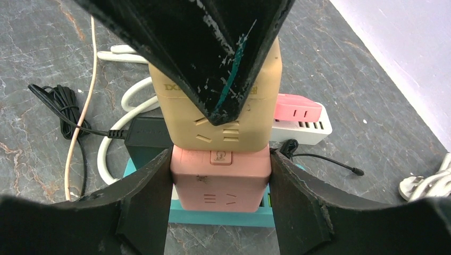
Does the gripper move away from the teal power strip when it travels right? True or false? false
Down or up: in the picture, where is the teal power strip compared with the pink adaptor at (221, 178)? down
